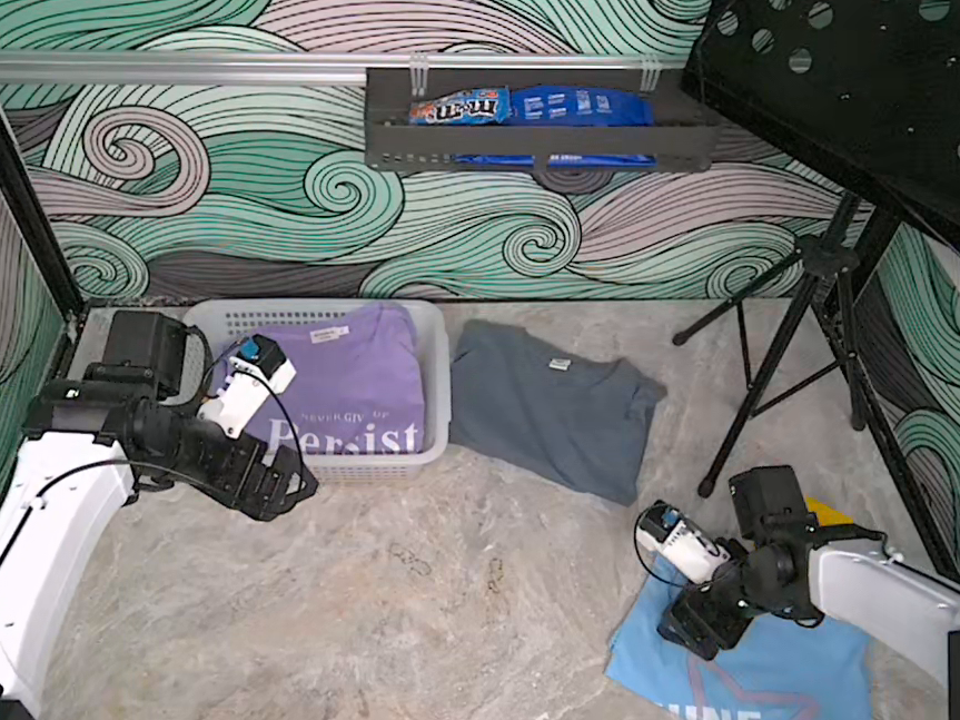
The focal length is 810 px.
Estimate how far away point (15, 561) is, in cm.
46.7
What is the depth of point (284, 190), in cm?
112.8
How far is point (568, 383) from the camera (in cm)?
111.8
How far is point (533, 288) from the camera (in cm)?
126.4
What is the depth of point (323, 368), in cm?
110.4
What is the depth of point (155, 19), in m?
0.953
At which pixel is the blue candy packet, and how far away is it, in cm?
(562, 106), 93.7 cm
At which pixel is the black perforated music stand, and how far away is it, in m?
(943, 21), 0.664 m
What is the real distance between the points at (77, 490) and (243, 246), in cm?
75.8
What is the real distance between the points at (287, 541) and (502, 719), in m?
0.323
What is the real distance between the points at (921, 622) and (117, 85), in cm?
100.1
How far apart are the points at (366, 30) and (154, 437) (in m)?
0.614
